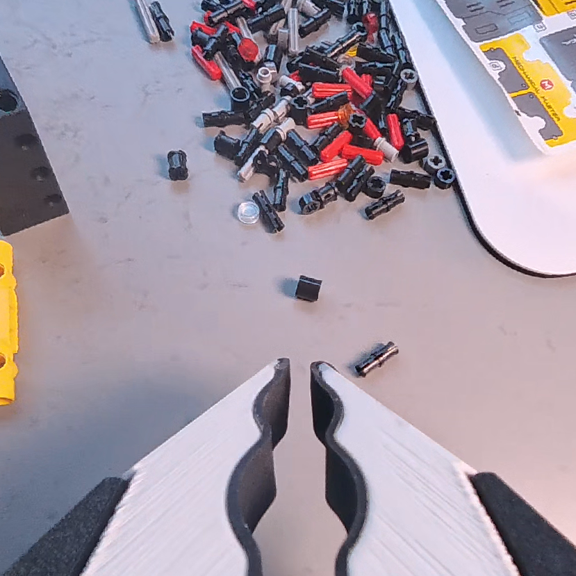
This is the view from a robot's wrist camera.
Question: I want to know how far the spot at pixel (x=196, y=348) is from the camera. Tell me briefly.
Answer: Close to 19 centimeters.

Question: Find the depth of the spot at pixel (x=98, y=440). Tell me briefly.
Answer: About 17 centimeters.

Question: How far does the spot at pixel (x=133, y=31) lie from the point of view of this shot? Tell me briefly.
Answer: Somewhere near 26 centimeters.

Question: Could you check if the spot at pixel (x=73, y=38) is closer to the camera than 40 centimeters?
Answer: yes

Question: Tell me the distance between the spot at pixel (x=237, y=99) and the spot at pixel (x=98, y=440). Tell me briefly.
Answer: Around 14 centimeters, point to point.

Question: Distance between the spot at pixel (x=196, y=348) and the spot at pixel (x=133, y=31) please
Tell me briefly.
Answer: Roughly 14 centimeters in a straight line.

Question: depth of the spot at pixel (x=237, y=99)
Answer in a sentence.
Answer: The camera is 24 centimeters from the spot at pixel (x=237, y=99).

